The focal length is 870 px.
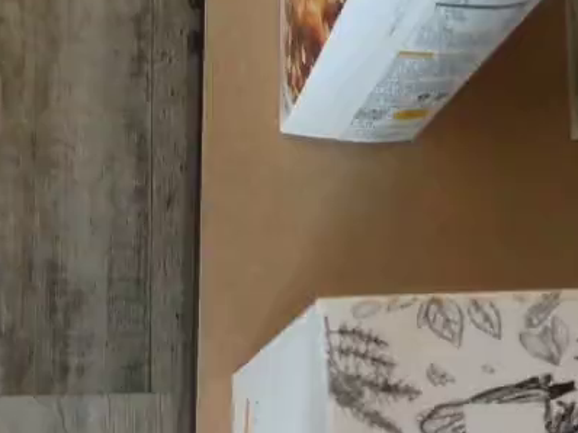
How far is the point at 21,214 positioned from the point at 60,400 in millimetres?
89

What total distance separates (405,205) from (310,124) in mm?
53

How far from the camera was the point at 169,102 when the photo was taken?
0.437 meters

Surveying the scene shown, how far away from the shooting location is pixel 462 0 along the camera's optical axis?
0.250 metres

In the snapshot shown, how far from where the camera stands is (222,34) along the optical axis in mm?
373

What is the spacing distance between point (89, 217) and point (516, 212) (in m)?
0.196

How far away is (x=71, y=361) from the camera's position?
397mm

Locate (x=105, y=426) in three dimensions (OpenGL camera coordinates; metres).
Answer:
(-0.083, -0.095, -0.392)

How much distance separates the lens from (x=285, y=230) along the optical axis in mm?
353

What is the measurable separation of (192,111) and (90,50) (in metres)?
0.059

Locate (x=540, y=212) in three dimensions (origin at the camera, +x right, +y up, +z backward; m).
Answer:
(0.106, 0.001, -0.371)

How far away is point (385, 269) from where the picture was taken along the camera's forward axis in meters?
0.355

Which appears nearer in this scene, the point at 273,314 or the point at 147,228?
the point at 273,314

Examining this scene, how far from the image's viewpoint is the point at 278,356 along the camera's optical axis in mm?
214

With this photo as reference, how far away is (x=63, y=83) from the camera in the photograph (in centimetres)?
43.1

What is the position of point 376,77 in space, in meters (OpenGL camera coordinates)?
(0.030, 0.047, -0.302)

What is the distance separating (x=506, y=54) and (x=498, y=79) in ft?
0.040

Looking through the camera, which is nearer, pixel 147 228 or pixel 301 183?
pixel 301 183

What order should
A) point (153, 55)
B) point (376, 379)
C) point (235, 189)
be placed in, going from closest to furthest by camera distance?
point (376, 379) → point (235, 189) → point (153, 55)

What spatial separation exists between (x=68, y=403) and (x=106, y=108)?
14.3 centimetres

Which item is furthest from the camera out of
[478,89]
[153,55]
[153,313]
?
[153,55]

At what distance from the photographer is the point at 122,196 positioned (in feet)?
1.383

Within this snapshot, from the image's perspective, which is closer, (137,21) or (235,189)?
(235,189)
